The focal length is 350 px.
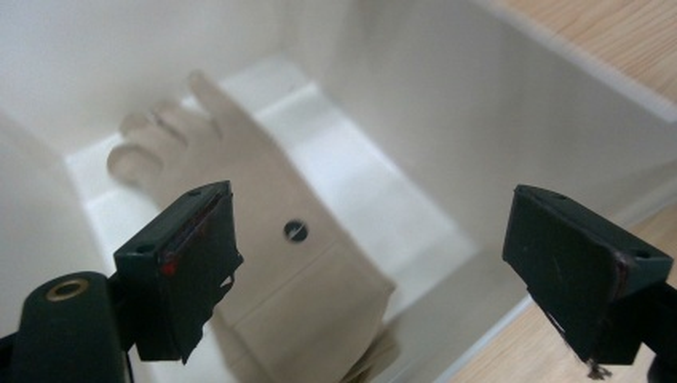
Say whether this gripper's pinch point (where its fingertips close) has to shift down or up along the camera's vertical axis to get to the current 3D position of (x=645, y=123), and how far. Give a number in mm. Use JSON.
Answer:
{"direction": "up", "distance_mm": 32}

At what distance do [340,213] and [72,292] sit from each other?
18.7 cm

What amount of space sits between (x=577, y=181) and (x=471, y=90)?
0.065 m

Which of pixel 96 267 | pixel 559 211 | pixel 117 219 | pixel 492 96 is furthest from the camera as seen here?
pixel 117 219

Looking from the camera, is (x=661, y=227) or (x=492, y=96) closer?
(x=492, y=96)

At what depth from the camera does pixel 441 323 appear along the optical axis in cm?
20.3

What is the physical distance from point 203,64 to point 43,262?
0.612ft

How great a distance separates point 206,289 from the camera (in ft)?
0.271

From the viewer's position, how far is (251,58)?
30.8cm

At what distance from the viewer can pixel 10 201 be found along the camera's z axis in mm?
170

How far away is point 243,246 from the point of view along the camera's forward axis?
20.0 cm

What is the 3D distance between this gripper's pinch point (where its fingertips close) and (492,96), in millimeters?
102

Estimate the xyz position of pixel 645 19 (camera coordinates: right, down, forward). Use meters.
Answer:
(0.300, -0.168, 0.337)

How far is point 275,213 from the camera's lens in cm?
21.5

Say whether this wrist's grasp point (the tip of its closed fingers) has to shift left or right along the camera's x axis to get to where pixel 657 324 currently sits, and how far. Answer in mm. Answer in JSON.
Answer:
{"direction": "right", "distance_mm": 49}

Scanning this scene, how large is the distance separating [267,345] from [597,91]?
19.1 centimetres

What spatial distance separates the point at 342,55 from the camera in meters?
0.252

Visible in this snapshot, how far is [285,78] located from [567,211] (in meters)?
0.272

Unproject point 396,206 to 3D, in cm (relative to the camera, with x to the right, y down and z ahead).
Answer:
(4.1, 1.0, 24.4)

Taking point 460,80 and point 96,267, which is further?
point 96,267

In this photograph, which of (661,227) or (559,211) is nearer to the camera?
(559,211)

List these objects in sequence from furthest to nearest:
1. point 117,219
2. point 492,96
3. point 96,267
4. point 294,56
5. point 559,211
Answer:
point 294,56, point 117,219, point 96,267, point 492,96, point 559,211

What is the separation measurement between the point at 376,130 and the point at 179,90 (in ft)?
0.551

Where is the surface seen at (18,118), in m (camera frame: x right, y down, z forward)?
(-0.218, -0.050, 0.235)

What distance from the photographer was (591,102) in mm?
135

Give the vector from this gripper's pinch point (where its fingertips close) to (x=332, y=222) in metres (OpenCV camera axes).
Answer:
(-0.013, 0.012, 0.108)

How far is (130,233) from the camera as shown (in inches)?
9.49
